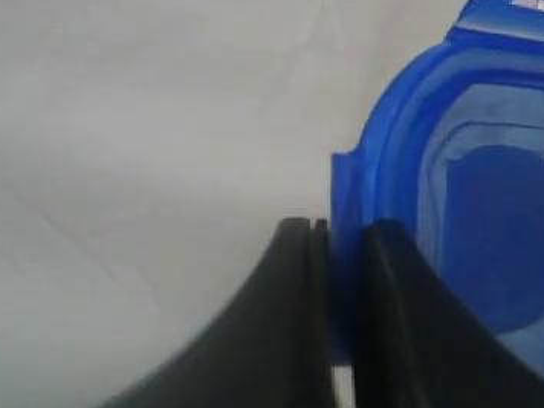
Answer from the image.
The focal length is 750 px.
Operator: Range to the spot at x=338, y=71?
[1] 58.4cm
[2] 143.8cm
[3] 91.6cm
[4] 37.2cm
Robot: 1
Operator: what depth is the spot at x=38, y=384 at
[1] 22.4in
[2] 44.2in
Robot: 1
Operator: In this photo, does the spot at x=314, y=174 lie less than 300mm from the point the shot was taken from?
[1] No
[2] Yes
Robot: 1
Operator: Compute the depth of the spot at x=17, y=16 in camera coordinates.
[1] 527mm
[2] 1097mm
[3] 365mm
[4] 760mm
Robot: 1
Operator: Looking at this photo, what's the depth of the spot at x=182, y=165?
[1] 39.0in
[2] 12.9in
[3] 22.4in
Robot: 3
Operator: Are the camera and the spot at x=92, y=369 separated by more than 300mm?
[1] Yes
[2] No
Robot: 1
